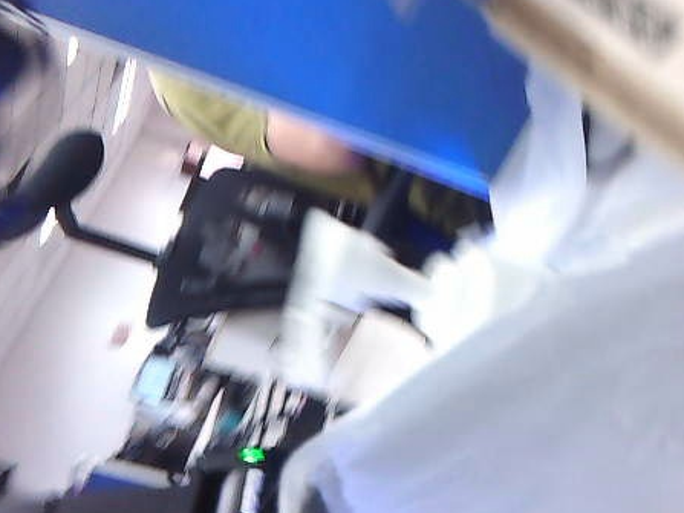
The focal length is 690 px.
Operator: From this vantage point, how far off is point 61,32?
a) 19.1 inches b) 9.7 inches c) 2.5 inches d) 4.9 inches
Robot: a
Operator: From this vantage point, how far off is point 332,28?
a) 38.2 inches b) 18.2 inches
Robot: b
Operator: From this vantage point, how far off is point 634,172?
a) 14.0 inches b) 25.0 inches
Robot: a
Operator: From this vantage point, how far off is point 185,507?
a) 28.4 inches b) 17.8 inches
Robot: b
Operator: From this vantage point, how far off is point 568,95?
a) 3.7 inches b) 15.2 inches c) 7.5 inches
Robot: b
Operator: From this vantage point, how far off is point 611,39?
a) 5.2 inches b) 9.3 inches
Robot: b
